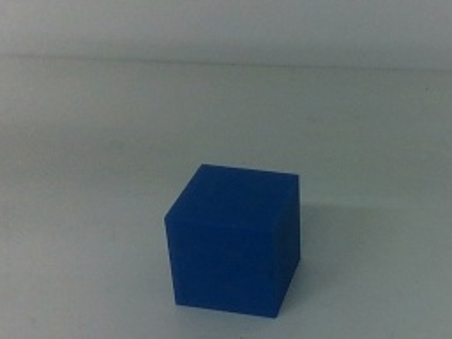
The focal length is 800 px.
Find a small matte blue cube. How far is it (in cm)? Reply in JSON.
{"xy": [232, 219], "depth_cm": 35.4}
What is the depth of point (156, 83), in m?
0.601
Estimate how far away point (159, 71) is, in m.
0.621
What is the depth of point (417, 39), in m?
0.631
